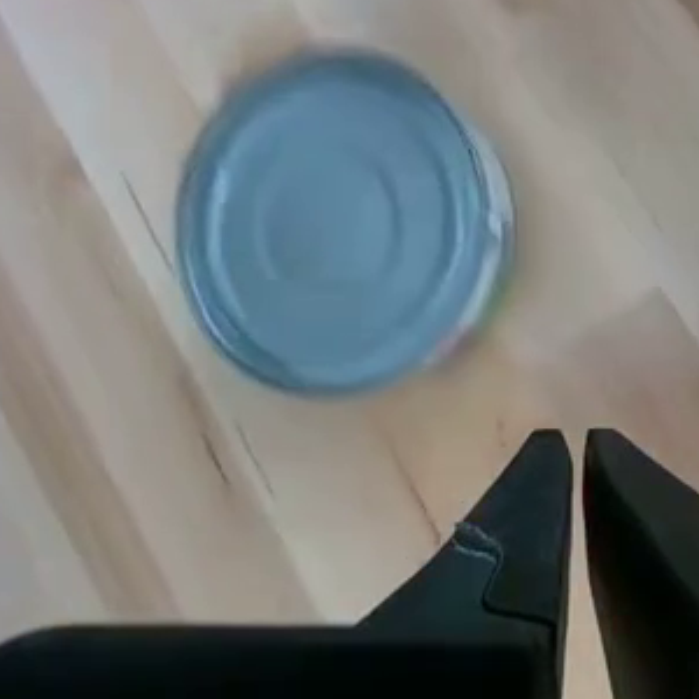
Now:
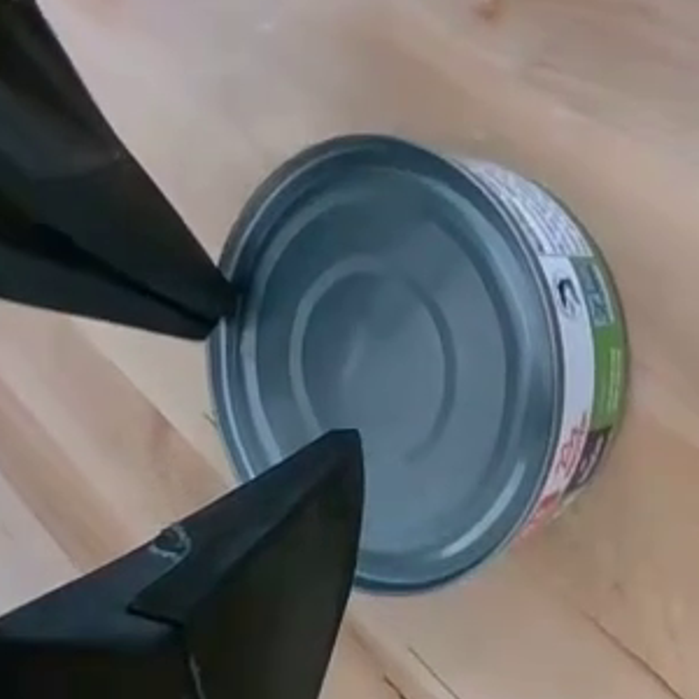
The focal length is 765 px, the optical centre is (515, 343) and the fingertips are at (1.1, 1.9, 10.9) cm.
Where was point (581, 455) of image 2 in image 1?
[451, 351]
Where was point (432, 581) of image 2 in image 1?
[288, 386]
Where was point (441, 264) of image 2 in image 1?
[417, 174]
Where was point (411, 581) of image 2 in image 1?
[272, 376]
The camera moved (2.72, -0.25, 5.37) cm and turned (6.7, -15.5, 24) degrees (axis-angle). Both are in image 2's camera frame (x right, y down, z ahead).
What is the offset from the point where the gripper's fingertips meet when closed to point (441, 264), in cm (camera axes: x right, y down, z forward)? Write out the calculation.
In image 1: (417, 174)
Lens distortion: small
With the camera's turn undone = (417, 174) rotated by (-6.7, 15.5, -24) degrees = (579, 275)
Disparity in x = 579 - 441 = 138 px
Pixels from centre = 579 - 515 = 64 px
Depth = (focal length * move right - pixels from centre * move ahead) / disparity = (765 * 2.72 - 64 * 5.37) / 138 = (2080.8 - 343.68) / 138 = 1737.12 / 138 = 12.6 cm
Right of the camera = (x - centre x) * depth / focal length = (441 - 515) * 12.6 / 765 = -1.2 cm
Down from the camera = (y - centre y) * depth / focal length = (264 - 343) * 12.6 / 765 = -1.3 cm
From the fingertips = (right, down, depth) - fingertips = (-1.2, -1.3, 12.6) - (1.1, 1.9, 10.9) = (-2.3, -3.2, 1.7) cm
Between the fingers? no
